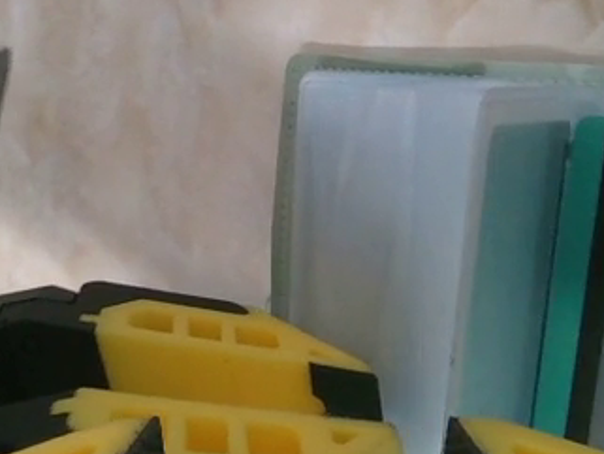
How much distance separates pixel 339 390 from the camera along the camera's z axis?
0.165 m

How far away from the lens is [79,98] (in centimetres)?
27.7

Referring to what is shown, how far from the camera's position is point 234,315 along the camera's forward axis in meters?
0.179

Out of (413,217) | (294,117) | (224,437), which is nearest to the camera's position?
(224,437)

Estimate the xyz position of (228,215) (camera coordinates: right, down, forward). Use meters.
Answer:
(-0.022, -0.004, 0.219)

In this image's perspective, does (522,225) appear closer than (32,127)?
Yes

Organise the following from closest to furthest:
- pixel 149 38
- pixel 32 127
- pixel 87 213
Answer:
pixel 149 38 → pixel 87 213 → pixel 32 127

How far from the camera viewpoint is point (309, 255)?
189mm

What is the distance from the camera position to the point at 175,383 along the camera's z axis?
16.1 cm

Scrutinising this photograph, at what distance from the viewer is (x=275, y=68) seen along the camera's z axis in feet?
0.652

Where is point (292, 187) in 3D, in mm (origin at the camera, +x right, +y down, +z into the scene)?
(-3, -11, 197)

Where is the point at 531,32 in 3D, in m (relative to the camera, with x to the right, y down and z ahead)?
(0.046, -0.039, 0.145)

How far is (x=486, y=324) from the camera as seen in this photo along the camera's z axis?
0.143 m

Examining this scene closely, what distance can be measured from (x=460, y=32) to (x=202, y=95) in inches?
3.64

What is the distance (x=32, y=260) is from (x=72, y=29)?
10.1cm

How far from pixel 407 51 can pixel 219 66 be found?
0.069m

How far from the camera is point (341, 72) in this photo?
180 millimetres

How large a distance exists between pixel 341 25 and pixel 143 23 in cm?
9.0

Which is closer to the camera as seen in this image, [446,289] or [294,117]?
[446,289]

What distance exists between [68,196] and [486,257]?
0.647 feet

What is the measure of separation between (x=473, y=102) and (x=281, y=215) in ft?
0.263

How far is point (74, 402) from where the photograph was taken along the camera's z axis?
0.425 feet

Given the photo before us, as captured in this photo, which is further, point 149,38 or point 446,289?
point 149,38
